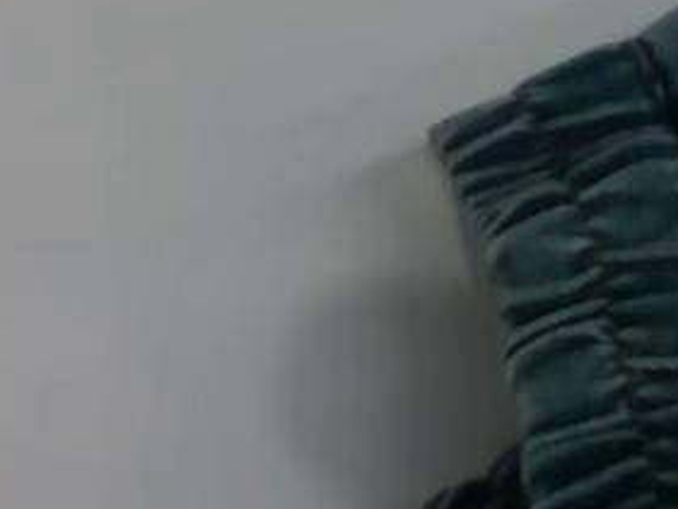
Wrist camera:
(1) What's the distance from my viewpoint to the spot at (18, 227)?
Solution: The spot at (18, 227) lies at roughly 27.8 cm from the camera.
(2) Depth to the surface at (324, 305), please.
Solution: The surface at (324, 305) appears at a camera distance of 26.5 cm.
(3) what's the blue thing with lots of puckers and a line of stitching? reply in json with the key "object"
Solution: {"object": "denim garment"}
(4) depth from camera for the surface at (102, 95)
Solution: Along the camera's viewing axis, the surface at (102, 95) is 29.2 cm out.
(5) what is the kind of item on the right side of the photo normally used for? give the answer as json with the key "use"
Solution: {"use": "wearing on the body"}
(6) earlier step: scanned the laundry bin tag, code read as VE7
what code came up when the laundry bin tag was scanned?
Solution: VE7
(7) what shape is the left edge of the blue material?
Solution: it's a bumpy line that slants down to the right.
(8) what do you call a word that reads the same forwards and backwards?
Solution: a palindrome
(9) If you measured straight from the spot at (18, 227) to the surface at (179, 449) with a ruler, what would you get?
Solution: As the crow flies, the spot at (18, 227) to the surface at (179, 449) is 5.6 cm.
